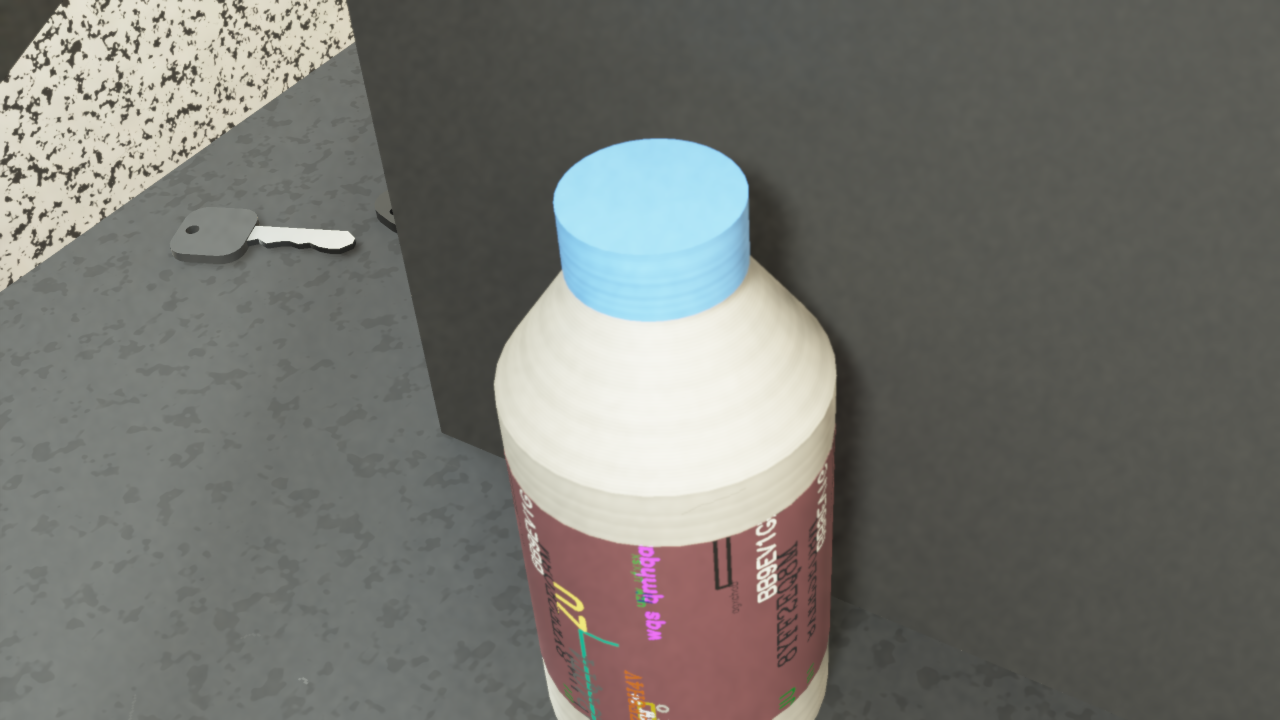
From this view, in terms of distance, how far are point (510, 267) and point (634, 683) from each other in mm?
92

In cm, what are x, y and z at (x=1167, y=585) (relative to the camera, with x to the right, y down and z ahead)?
(9.4, 4.0, 26.8)

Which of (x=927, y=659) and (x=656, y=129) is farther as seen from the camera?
(x=927, y=659)

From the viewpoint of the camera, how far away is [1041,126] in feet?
0.73

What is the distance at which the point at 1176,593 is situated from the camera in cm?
26.8

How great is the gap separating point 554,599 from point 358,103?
0.850 feet

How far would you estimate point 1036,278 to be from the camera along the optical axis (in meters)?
0.24

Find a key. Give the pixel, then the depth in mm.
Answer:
(243, 231), 430 mm

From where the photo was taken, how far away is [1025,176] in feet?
0.76

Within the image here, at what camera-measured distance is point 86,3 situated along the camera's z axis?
2.740ft

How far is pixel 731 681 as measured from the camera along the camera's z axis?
0.886 ft

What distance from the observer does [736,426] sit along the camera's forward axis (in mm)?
235

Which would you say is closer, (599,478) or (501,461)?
(599,478)

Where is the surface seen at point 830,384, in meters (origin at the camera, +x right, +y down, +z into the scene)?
(0.032, 0.004, 0.250)

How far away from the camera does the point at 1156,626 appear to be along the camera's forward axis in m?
0.28

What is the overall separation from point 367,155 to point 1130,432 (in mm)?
277

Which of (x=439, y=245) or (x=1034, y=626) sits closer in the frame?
(x=1034, y=626)

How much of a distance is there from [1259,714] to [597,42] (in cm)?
17.1
